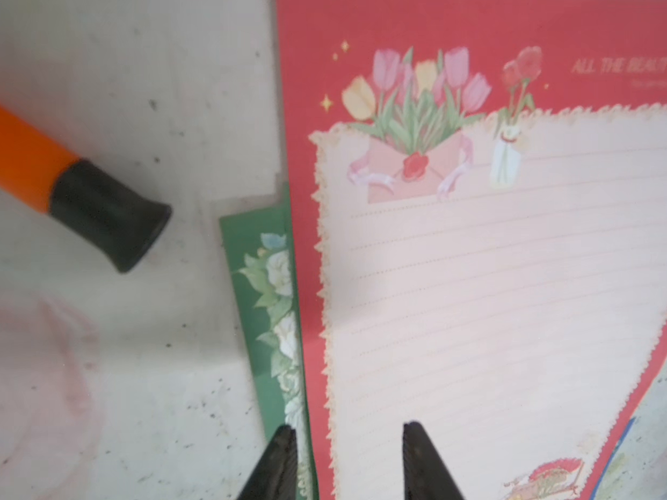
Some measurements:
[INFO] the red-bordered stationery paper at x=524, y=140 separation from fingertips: 93 millimetres
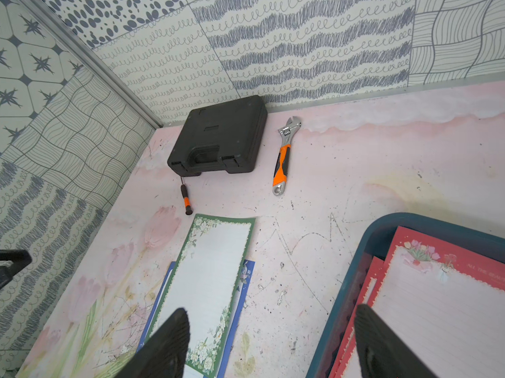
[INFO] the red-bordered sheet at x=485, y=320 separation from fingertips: 305 millimetres
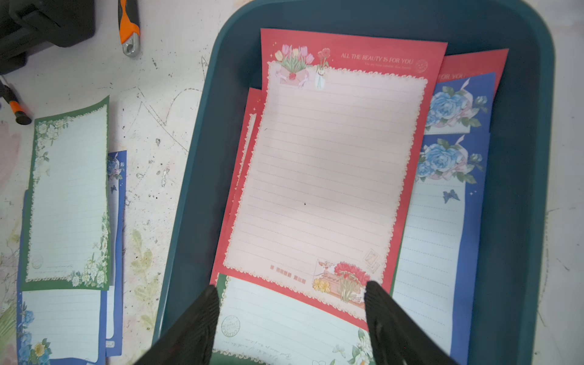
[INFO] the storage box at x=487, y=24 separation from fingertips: 220 millimetres
